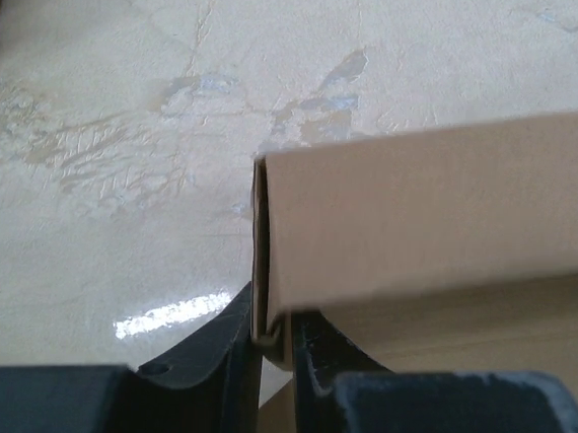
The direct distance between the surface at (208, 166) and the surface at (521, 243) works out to 161 mm.
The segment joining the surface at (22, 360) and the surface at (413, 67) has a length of 256 mm.
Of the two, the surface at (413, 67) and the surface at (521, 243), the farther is the surface at (413, 67).
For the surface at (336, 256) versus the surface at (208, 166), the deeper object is the surface at (208, 166).
